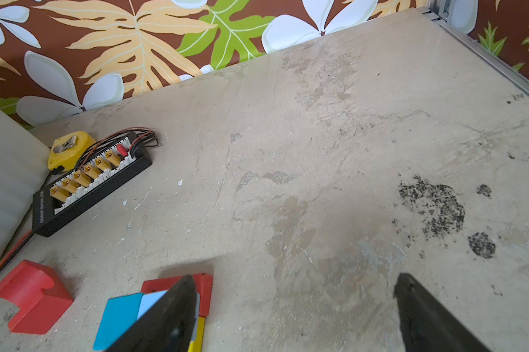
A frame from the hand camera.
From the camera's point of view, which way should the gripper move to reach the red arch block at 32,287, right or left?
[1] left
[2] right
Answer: 1
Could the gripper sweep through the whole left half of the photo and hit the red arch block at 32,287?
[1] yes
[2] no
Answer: 1
